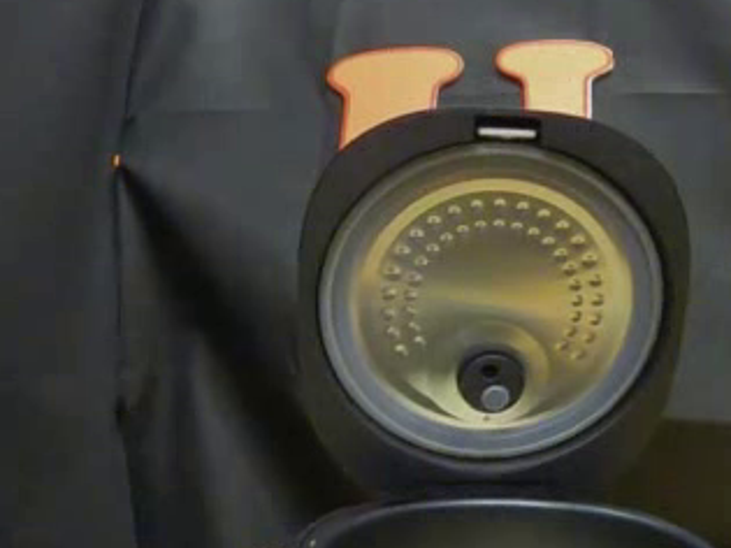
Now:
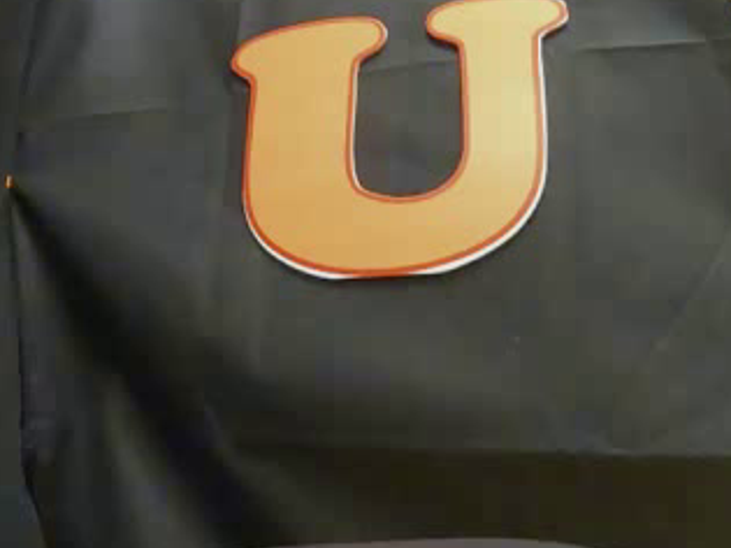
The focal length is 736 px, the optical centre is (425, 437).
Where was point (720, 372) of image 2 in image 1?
[714, 358]
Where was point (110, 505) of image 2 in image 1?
[187, 449]
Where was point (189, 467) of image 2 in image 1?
[264, 418]
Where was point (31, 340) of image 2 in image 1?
[127, 301]
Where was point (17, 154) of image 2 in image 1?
[123, 136]
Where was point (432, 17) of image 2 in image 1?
[502, 54]
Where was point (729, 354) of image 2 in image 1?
[722, 344]
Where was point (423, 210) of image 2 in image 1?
hidden
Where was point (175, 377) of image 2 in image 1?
[261, 340]
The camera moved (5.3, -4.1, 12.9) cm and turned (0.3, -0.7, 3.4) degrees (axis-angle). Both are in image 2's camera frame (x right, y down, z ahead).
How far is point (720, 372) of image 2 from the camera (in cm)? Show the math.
Same point in image 1: (714, 358)
Lens distortion: too large to triangulate
Depth by eye ≈ 49.5 cm
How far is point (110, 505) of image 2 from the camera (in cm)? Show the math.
Same point in image 1: (187, 449)
Lens distortion: too large to triangulate
Depth by eye ≈ 68.0 cm
